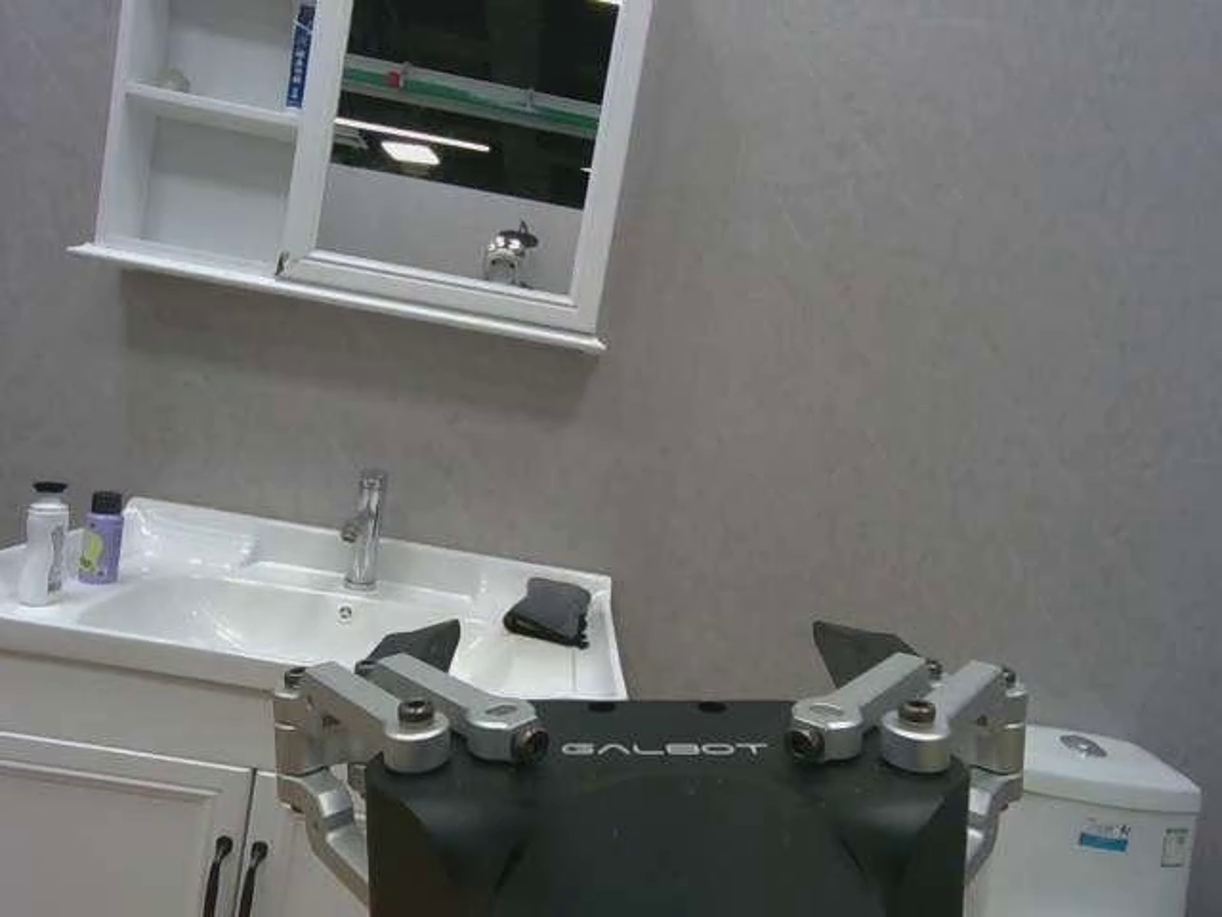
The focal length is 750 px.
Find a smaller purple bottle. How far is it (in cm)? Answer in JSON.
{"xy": [104, 539], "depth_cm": 96.9}
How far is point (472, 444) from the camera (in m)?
1.215
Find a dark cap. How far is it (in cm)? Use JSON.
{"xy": [50, 488], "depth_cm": 85.1}
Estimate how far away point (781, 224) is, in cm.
119.6
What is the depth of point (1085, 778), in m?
1.152
